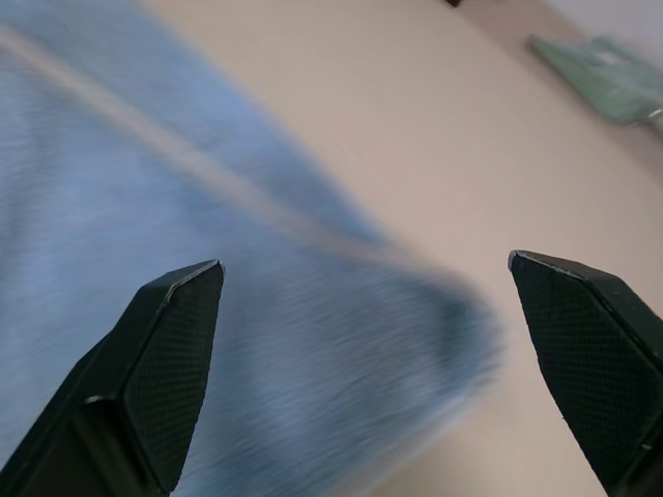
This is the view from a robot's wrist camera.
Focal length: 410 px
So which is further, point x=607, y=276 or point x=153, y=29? point x=153, y=29
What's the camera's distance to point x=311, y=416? It's about 0.129 meters away.
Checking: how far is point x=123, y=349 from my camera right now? It's roughly 0.062 meters from the lens.
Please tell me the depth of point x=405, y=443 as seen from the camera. Estimated at 0.133 meters.
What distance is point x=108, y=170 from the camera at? Close to 0.156 meters.
